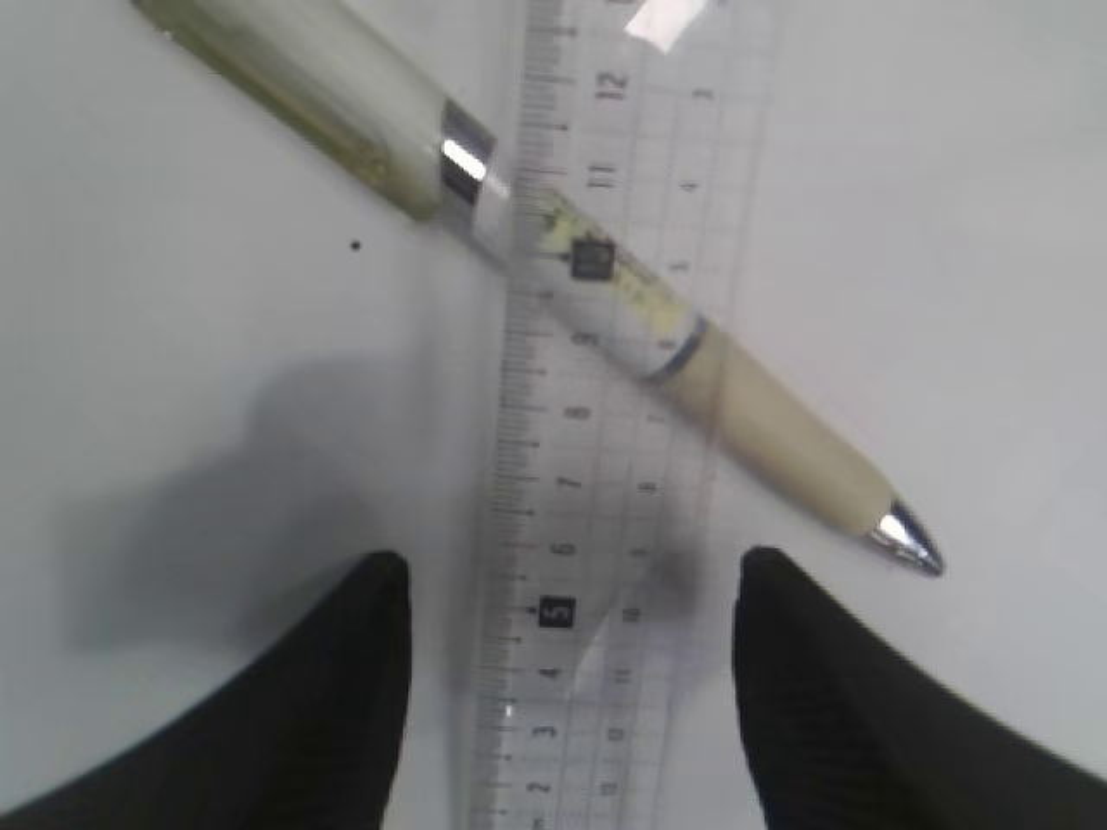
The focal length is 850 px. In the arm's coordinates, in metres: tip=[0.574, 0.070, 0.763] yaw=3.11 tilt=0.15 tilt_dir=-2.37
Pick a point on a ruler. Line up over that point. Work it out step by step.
Ruler: pixel (644, 102)
Going straight down, the gripper lands at: (567, 596)
Error right in the image ≈ 0.010 m
Error up in the image ≈ 0.068 m
Image right, in the arm's axes = (cos(yaw), sin(yaw)) = (cos(3.11), sin(3.11)) = (-1.000, 0.032)
Image up, in the arm's axes = (-sin(yaw), cos(yaw)) = (-0.032, -1.000)
Move = error right × image right + error up × image up = 0.010 × (-1.000, 0.032) + 0.068 × (-0.032, -1.000) = (-0.012, -0.068) m
New position = tip + move = (0.574, 0.070) + (-0.012, -0.068) = (0.562, 0.002) m
Length of the move = √((-0.012)² + (-0.068)²) = 0.069 m
Lined up before the move (within 0.02 m)? 0.069 ≥ 0.02, so no
